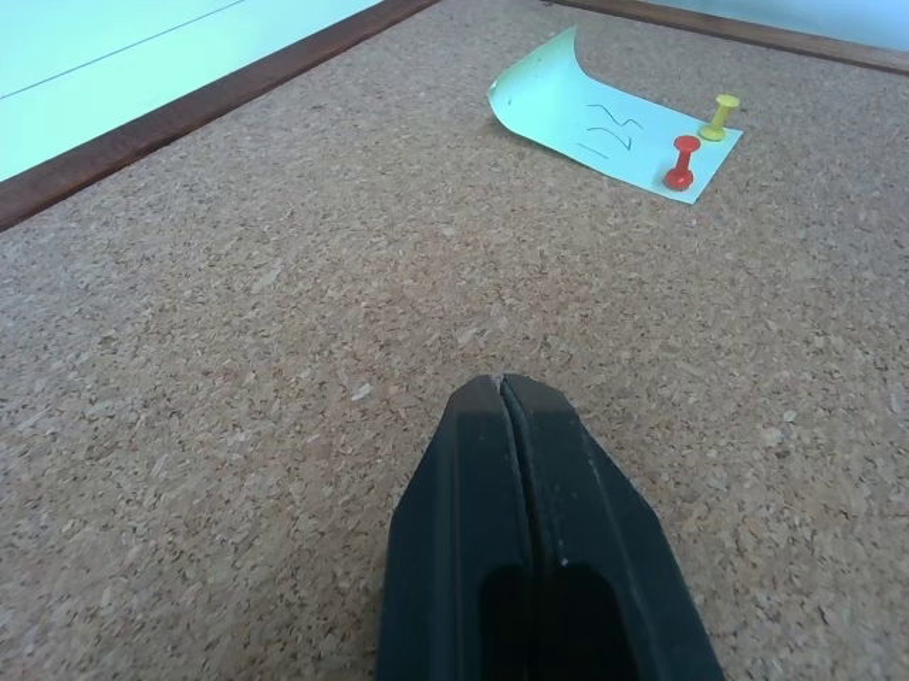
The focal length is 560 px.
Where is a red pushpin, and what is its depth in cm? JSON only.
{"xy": [679, 178], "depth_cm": 15.7}
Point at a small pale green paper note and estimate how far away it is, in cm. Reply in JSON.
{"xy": [607, 128], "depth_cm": 18.0}
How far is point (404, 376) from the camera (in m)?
0.113
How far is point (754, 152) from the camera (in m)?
0.173
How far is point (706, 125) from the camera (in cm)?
17.9
